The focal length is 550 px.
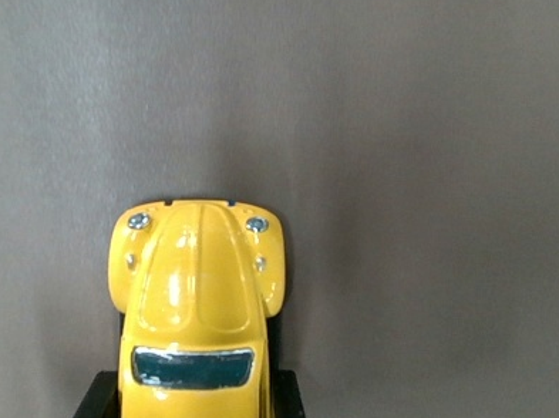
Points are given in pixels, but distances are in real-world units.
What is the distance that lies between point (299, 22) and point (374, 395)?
11.3 centimetres

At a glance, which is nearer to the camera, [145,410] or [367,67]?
[145,410]

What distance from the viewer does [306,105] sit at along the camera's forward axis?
157 mm

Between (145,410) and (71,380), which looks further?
(71,380)

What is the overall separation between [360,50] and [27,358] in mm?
133

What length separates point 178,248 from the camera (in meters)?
0.135

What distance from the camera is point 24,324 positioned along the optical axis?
0.521 feet

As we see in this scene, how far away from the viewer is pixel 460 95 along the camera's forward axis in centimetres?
16.0

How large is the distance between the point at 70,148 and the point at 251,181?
0.053m

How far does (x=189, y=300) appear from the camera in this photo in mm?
131

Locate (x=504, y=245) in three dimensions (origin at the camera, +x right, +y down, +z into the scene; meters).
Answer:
(0.065, 0.010, 0.168)

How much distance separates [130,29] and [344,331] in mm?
108

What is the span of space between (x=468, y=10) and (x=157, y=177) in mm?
99

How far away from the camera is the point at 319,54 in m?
0.155

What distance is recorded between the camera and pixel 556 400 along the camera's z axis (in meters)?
0.176

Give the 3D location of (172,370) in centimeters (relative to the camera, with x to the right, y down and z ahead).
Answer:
(-2.5, 3.8, 13.0)

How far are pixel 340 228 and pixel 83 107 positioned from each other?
0.082m

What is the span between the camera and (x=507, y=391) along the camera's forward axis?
17.5cm

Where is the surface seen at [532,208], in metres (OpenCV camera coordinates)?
(0.073, 0.000, 0.167)

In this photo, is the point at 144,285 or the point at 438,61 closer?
the point at 144,285

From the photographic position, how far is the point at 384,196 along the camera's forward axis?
0.163m
